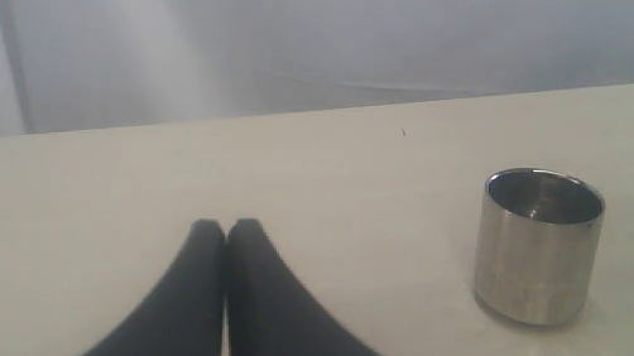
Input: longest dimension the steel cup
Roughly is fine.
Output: around 10 cm
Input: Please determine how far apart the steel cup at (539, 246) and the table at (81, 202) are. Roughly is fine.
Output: around 38 cm
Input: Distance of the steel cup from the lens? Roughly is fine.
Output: around 36 cm
